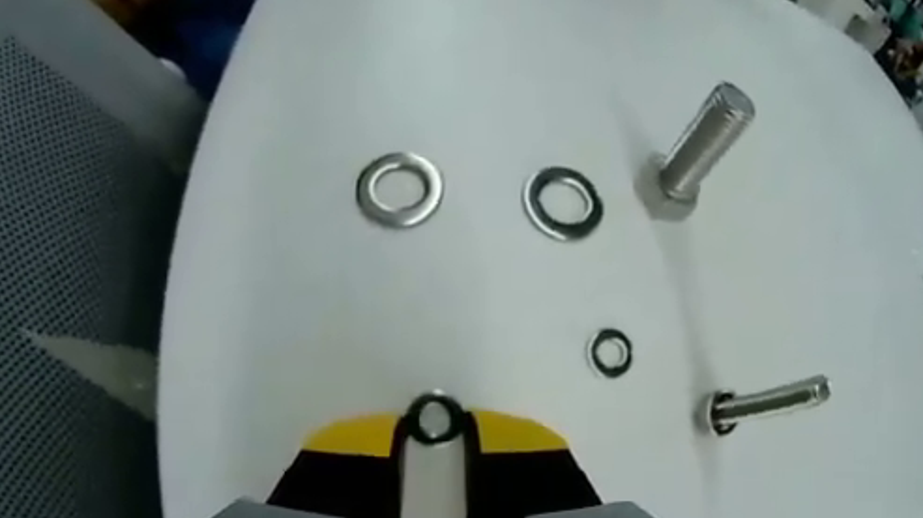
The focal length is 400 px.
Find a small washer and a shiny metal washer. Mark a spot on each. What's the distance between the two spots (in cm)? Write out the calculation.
Small washer: pixel (577, 230), depth: about 15.4 cm
Shiny metal washer: pixel (397, 217), depth: about 15.9 cm
Gap in the image plane: about 7.4 cm
Depth gap = 15.9 - 15.4 = 0.5 cm
Distance = sqrt(gap in the image plane^2 + depth gap^2) = sqrt(7.4^2 + 0.5^2) = 7.4 cm
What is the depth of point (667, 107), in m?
0.191
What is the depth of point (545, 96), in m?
0.193
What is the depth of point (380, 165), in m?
0.172
